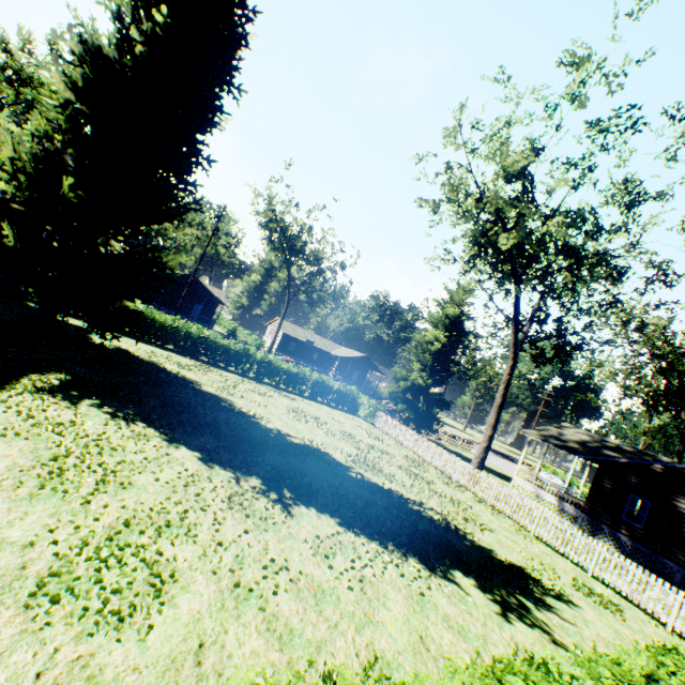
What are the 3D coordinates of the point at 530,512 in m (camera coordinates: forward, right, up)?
(16.44, 9.01, -8.14)

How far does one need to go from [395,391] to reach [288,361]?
45.8 feet

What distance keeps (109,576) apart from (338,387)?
84.0 ft

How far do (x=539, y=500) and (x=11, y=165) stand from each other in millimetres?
36340

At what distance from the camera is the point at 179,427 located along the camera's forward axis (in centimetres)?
1095

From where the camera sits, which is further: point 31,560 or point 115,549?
point 115,549

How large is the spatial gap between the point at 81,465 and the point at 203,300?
48666 millimetres

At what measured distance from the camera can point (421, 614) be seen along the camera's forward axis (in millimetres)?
6844

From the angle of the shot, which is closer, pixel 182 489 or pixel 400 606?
pixel 400 606

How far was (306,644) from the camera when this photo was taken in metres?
5.03

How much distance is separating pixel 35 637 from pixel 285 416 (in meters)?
14.9

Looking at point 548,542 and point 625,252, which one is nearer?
point 548,542

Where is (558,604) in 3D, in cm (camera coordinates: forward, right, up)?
(1002, 631, -765)

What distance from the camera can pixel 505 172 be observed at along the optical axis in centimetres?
1973

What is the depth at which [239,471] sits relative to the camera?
31.8 ft

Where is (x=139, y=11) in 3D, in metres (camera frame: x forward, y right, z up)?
(14.19, -8.40, 13.72)

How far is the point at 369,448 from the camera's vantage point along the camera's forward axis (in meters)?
19.6

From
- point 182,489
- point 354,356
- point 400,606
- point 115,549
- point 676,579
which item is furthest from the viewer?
point 354,356

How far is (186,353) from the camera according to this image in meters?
24.3

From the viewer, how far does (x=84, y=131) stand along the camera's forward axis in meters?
13.9

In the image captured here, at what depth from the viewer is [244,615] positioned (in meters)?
5.07

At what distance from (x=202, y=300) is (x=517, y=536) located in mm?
49256

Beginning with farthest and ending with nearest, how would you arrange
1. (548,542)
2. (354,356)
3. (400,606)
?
(354,356), (548,542), (400,606)
